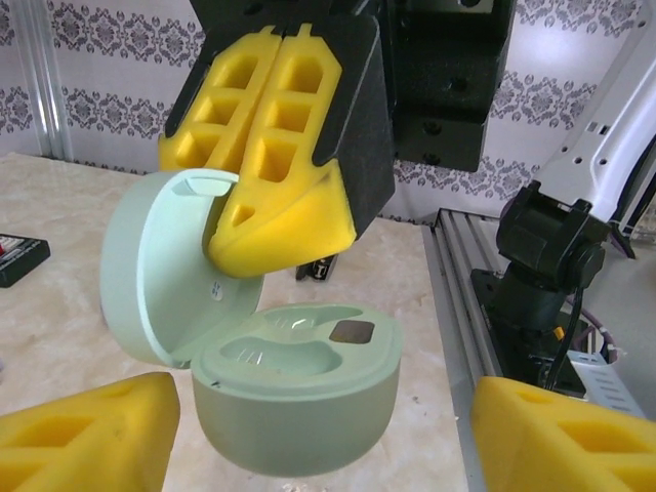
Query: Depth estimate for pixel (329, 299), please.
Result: In this image, the depth of pixel (329, 299) is roughly 45.0 centimetres.
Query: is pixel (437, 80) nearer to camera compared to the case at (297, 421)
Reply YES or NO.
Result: NO
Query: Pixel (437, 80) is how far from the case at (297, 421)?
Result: Measured in 3D, the distance from the case at (297, 421) to pixel (437, 80) is 10.7 centimetres.
